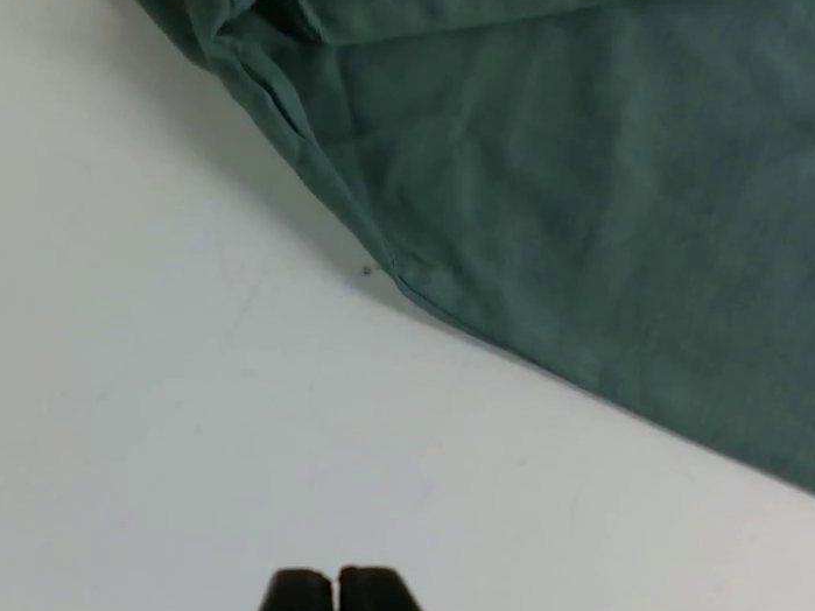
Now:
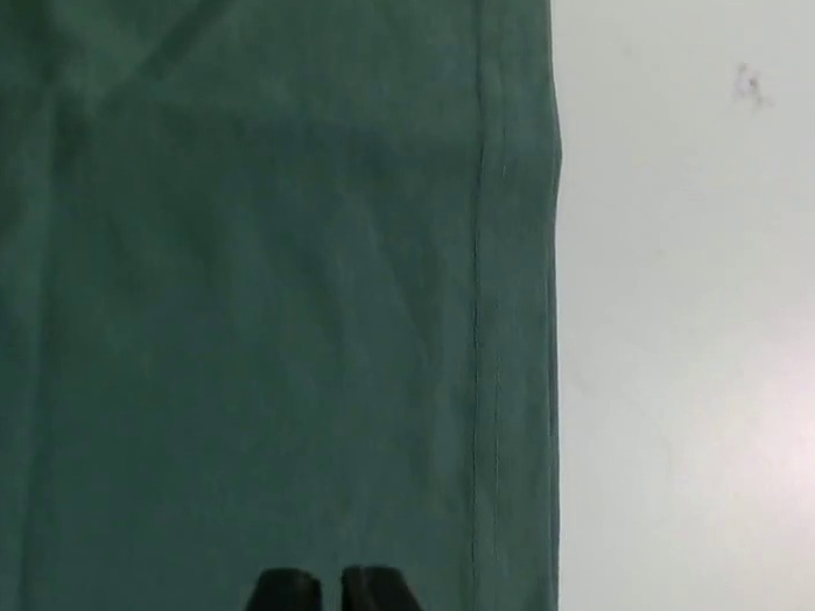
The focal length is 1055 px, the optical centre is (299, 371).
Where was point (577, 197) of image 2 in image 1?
out of view
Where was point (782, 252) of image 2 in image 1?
out of view
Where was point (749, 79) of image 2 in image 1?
out of view
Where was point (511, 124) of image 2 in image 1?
out of view
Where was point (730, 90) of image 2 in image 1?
out of view
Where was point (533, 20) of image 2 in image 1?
out of view
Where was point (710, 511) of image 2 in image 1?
out of view
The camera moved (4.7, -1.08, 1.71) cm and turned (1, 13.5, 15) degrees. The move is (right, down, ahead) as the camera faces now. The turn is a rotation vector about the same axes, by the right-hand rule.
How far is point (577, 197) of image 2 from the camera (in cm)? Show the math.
Same point in image 1: out of view, so can't triangulate
Depth ≈ 32.4 cm
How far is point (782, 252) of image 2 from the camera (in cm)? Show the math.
Same point in image 1: out of view, so can't triangulate
Depth ≈ 33.6 cm
